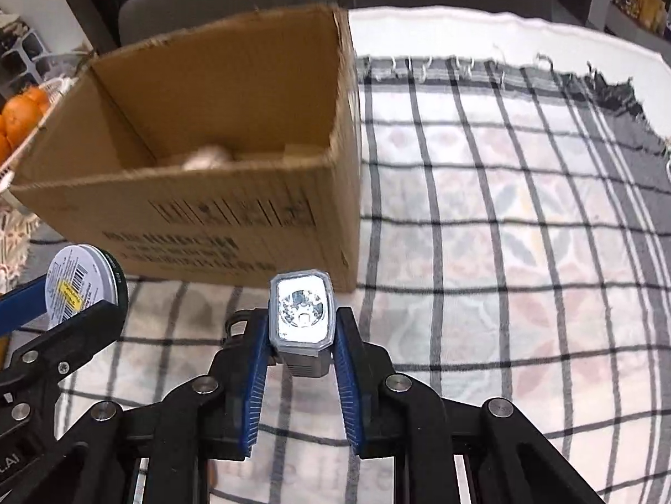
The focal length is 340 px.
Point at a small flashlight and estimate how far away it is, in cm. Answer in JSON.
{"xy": [300, 299], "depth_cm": 11.0}
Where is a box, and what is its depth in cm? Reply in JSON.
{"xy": [264, 86], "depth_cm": 25.9}
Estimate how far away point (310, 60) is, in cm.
23.1
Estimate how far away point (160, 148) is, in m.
0.341
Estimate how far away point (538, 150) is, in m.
0.280
